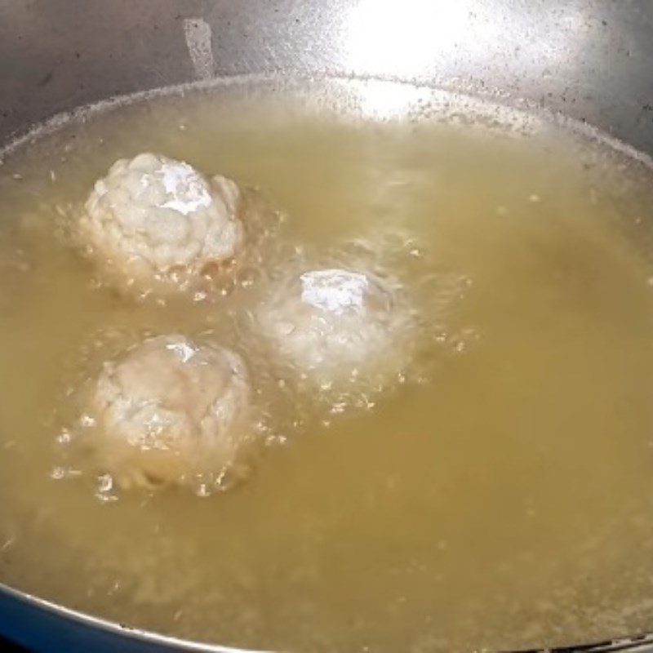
Distance (the round meatball located at (171, 412), the spot at (568, 165)) (mm) = 236
spatial distance the spot at (353, 326) to the spot at (126, 450) (mm) = 89
distance camera to the round meatball located at (171, 412) (mm) = 526
